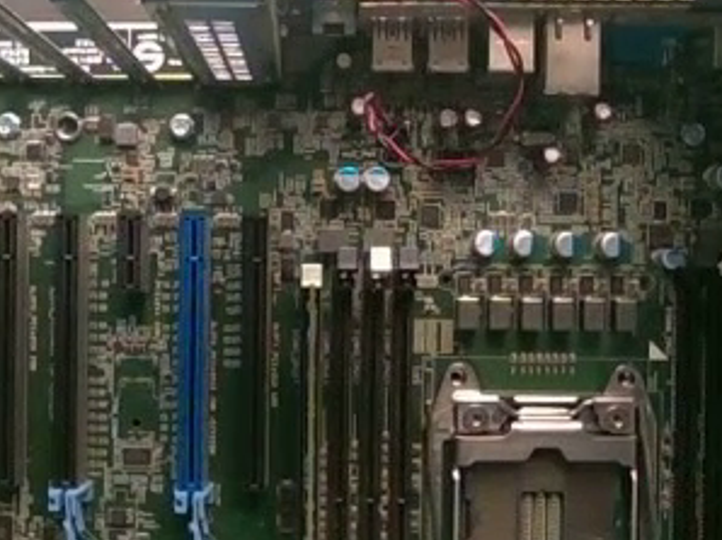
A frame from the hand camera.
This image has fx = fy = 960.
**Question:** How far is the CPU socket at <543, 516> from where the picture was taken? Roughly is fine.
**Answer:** 13 in from the camera.

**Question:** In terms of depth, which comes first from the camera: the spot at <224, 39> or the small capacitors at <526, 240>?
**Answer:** Pretty sure it's the spot at <224, 39>.

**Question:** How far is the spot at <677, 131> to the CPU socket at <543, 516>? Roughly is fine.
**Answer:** Straight line: 5 in.

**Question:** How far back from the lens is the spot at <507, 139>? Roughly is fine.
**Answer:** 13 in, roughly.

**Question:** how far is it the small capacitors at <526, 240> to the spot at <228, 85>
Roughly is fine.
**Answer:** Estimated: 4 in.

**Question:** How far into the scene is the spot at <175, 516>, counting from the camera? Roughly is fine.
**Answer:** Maybe 13 in.

